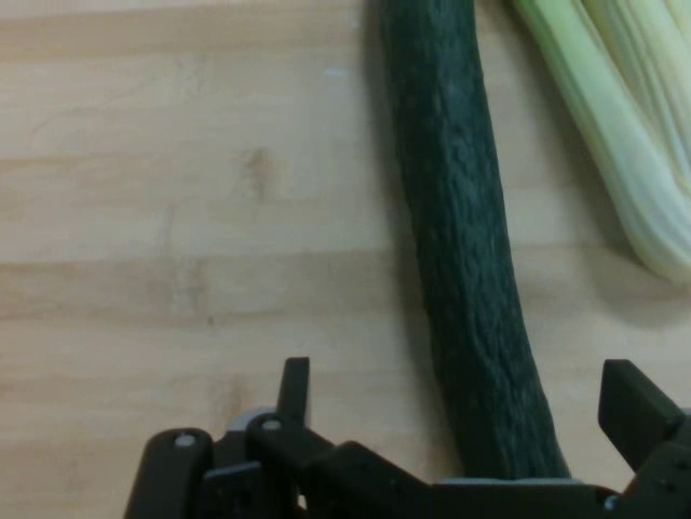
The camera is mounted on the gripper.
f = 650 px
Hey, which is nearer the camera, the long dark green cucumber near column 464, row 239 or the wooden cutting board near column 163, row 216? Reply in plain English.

The long dark green cucumber, I think.

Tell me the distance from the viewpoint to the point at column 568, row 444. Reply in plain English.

The point at column 568, row 444 sits about 24.6 cm away.

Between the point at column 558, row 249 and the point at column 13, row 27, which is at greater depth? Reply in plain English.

I think the point at column 13, row 27.

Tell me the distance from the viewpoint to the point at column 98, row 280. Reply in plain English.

Somewhere near 27.5 cm.

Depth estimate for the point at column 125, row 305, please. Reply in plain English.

Looks like 27.2 cm.

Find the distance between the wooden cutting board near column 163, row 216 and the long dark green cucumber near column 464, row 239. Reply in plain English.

The distance is about 13.0 cm.

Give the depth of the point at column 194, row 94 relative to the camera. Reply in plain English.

Looks like 29.5 cm.

